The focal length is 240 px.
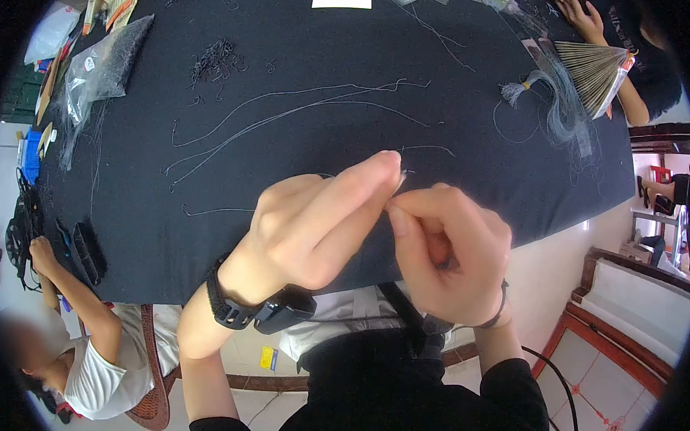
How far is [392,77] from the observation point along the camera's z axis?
8.25 inches

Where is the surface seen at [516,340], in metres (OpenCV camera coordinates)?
(0.226, 0.164, 0.217)

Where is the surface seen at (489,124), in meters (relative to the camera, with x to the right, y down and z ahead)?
(0.162, -0.102, 0.215)

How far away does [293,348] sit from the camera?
0.415 metres

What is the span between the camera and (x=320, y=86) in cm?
20.7

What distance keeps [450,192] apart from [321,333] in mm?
393

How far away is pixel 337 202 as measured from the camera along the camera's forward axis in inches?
3.80

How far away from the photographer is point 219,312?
6.19 inches

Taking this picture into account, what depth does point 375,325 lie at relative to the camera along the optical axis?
388 millimetres

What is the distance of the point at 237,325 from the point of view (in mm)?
168

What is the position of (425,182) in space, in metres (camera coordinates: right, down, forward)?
(0.079, -0.032, 0.221)

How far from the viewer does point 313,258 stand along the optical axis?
0.101 metres

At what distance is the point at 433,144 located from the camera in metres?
0.218
